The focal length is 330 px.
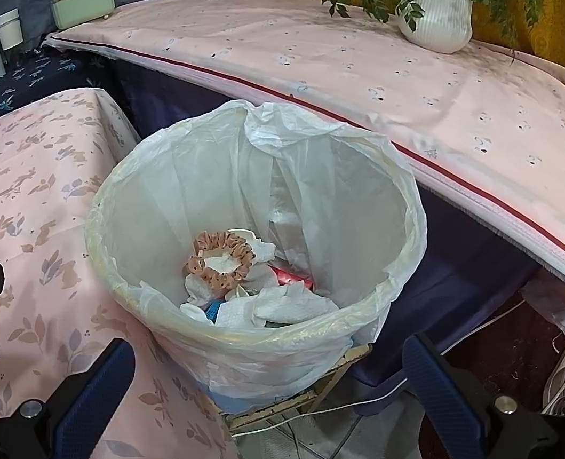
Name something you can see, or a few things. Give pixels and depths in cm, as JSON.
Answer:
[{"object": "lined trash bin", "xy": [394, 194], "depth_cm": 25.6}]

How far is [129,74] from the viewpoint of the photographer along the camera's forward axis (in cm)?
72.2

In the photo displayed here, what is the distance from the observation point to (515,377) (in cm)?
40.2

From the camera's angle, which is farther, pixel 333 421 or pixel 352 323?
pixel 333 421

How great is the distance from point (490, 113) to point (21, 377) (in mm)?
531

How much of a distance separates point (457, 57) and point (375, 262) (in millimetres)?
509

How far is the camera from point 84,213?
8.98 inches

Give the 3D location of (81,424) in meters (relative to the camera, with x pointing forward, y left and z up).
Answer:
(0.059, 0.049, -0.048)

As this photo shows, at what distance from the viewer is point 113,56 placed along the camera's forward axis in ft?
1.62

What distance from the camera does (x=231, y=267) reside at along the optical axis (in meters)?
0.35

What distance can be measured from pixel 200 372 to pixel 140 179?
172mm

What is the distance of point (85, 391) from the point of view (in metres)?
0.07

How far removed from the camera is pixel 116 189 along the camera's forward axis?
240 mm

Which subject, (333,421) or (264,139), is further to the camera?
(333,421)

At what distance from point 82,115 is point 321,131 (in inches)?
11.98

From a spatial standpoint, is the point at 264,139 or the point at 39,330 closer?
the point at 39,330

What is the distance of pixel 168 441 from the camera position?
149 millimetres

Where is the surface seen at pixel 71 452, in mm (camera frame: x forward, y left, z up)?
(52, 49, -52)
